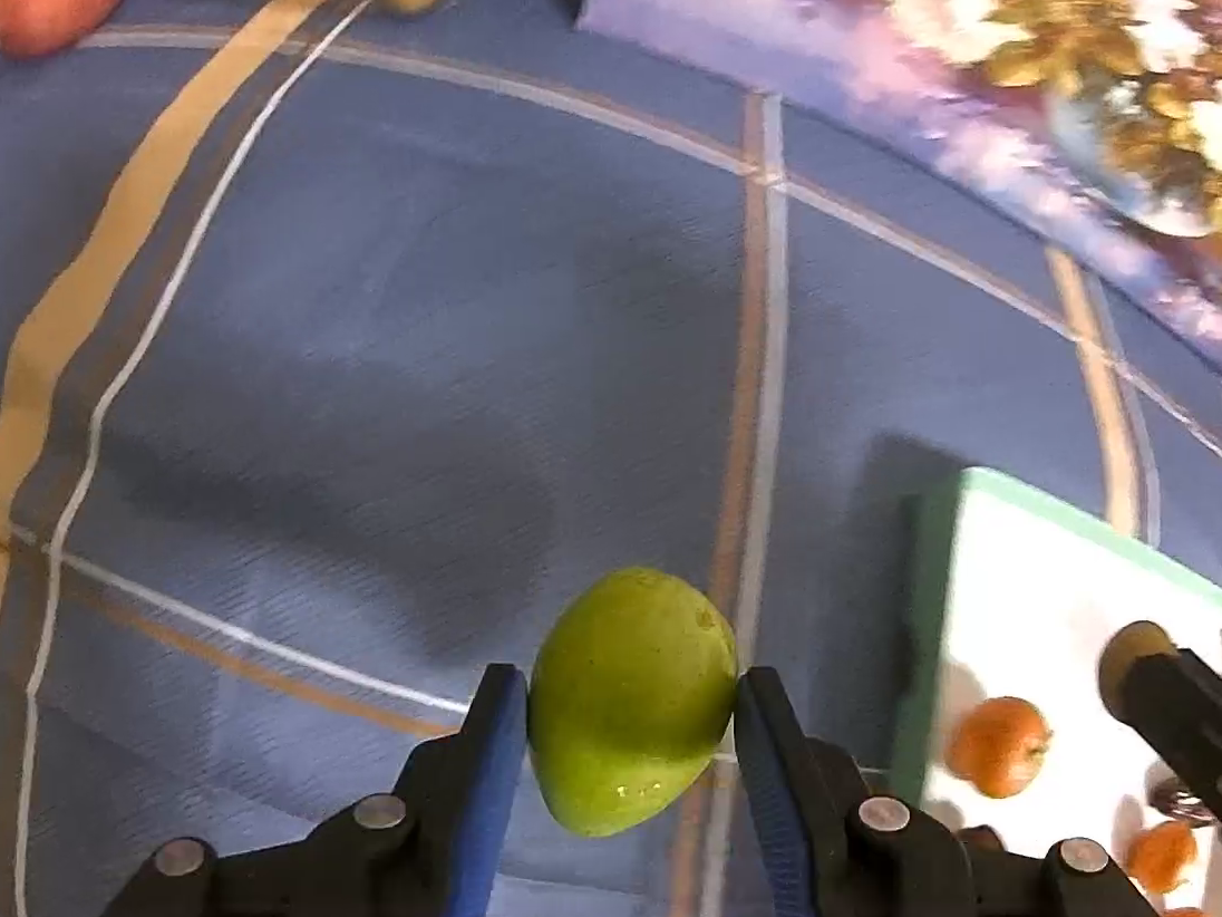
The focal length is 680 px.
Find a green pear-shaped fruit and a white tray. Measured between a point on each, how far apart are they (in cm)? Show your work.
Green pear-shaped fruit: at (634, 700), depth ≈ 11.2 cm
White tray: at (930, 610), depth ≈ 19.8 cm
Difference across the image ≈ 9.5 cm
Depth difference = 19.8 - 11.2 = 8.6 cm
Straight-line distance = √(difference across the image² + depth difference²) = √(9.5² + 8.6²) = 12.8 cm
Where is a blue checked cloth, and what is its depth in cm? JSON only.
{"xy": [278, 387], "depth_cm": 17.4}
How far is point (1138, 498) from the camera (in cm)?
27.2
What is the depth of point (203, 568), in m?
0.154
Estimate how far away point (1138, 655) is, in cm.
11.5
